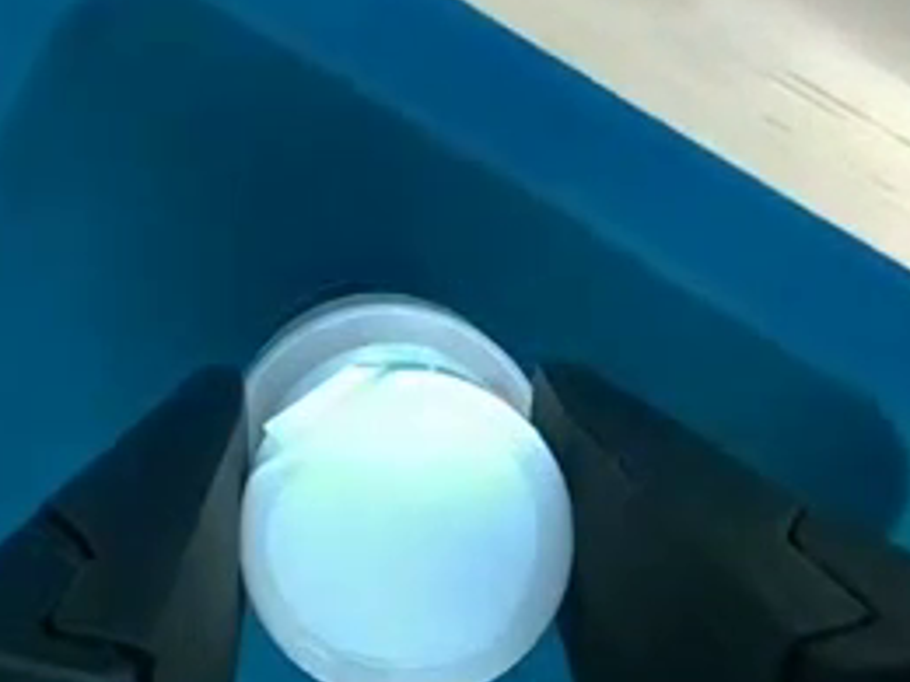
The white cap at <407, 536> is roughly 1.1 inches across.
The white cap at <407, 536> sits 3.5 inches from the camera.
